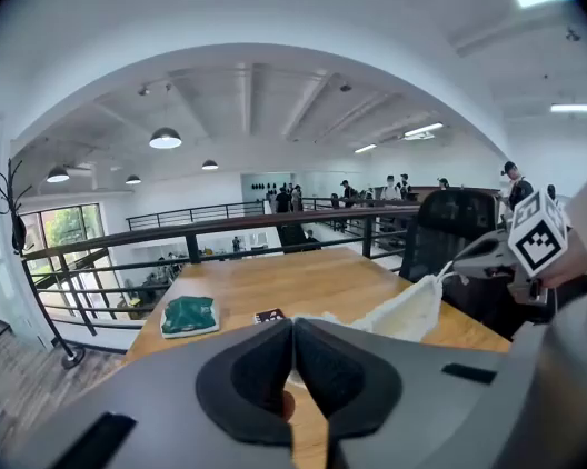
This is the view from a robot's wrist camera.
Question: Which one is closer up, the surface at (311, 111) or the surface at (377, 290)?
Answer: Going with the surface at (377, 290).

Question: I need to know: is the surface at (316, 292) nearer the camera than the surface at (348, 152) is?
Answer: yes

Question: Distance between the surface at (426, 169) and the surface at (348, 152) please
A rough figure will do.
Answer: It's about 10 feet.

